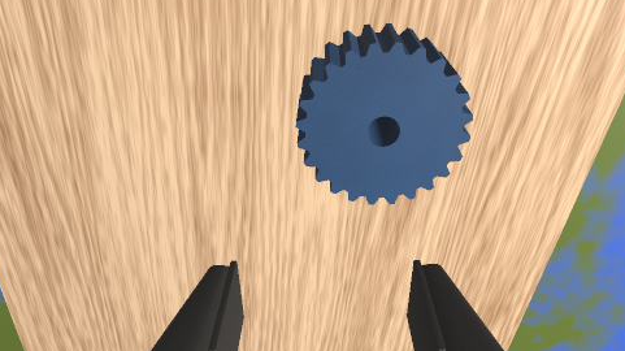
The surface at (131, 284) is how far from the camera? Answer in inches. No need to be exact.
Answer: 8 in
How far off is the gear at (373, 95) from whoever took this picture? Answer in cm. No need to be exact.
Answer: 14 cm
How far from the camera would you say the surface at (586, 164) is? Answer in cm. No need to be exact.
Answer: 17 cm
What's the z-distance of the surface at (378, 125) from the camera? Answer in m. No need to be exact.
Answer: 0.16 m
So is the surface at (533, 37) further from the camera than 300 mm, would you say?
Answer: No
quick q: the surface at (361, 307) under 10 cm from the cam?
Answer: No
